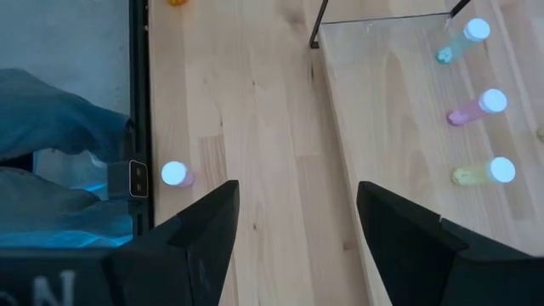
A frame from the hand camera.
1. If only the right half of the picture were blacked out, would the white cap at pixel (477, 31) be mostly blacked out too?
Yes.
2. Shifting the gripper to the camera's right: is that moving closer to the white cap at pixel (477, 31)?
Yes.
